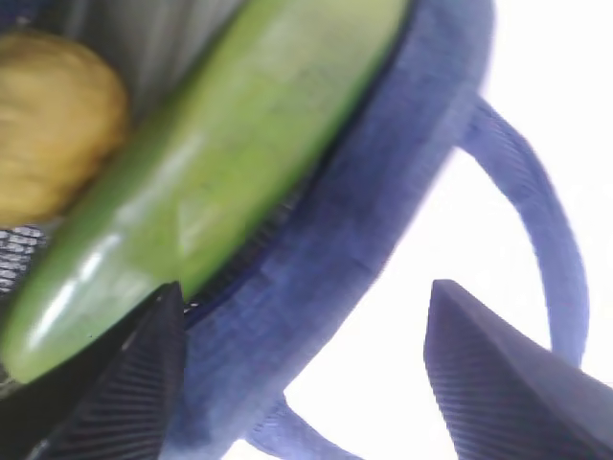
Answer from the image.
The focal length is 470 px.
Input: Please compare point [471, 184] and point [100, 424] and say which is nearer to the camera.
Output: Should be point [100, 424].
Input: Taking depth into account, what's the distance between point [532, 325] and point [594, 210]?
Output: Straight line: 53 mm.
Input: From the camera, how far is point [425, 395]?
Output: Depth: 214 mm.
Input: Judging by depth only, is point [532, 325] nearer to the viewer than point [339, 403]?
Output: Yep.
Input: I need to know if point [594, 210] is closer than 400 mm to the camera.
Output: Yep.
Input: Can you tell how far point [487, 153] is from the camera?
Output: The depth is 207 mm.
